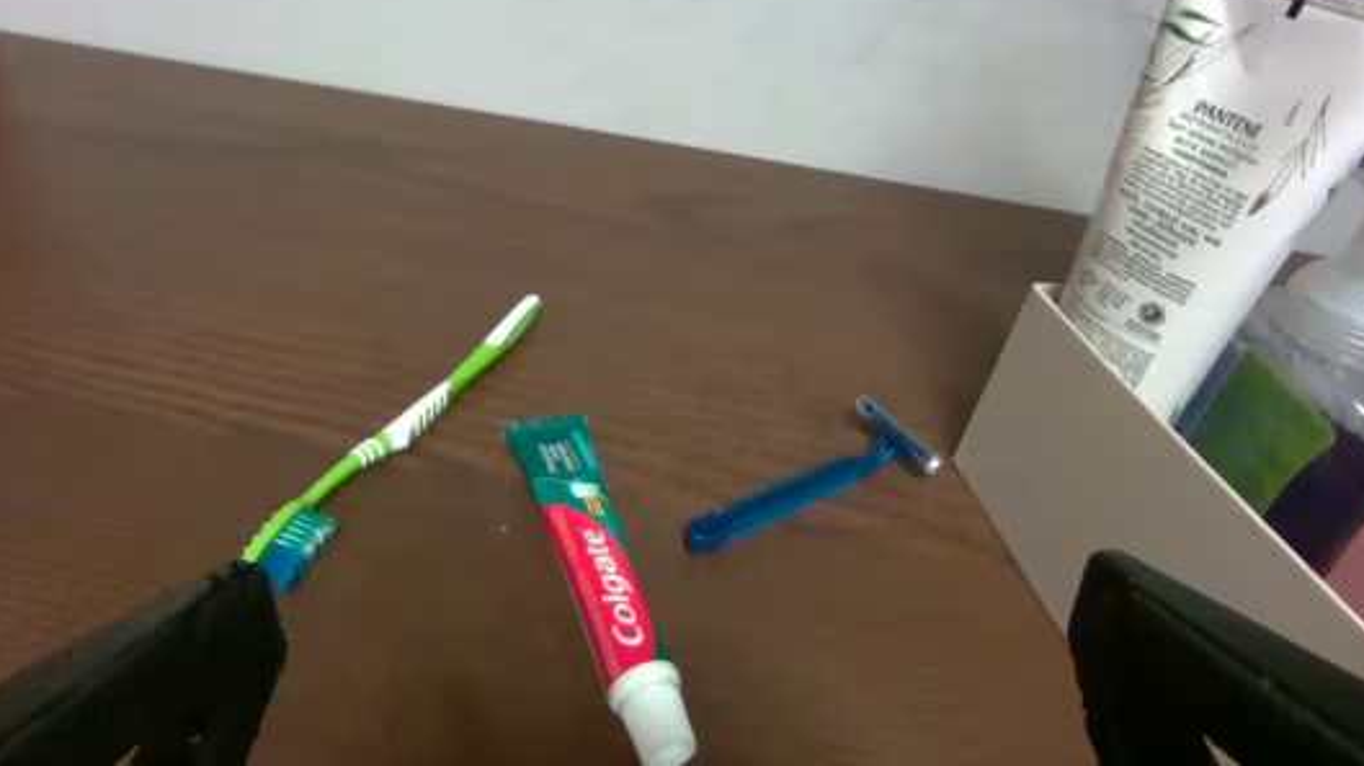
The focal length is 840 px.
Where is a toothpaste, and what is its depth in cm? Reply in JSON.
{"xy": [550, 442], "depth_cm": 32.4}
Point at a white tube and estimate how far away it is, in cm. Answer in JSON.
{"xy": [1295, 55], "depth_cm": 23.1}
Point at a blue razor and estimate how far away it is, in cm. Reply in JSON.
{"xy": [767, 506], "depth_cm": 31.9}
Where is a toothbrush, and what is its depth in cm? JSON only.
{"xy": [297, 532], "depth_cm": 27.7}
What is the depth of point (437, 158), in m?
0.54
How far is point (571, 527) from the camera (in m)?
0.28
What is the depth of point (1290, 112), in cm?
23.5
